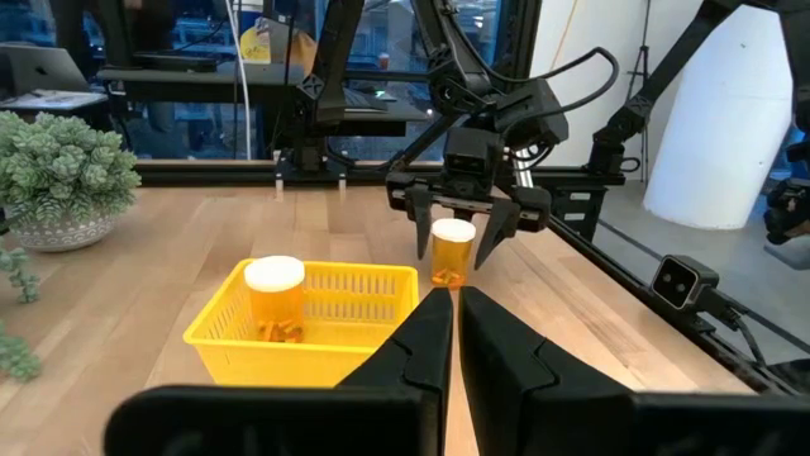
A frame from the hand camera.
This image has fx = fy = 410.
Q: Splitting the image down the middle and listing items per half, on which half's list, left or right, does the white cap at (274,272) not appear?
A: right
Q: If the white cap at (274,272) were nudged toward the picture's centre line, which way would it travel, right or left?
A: right
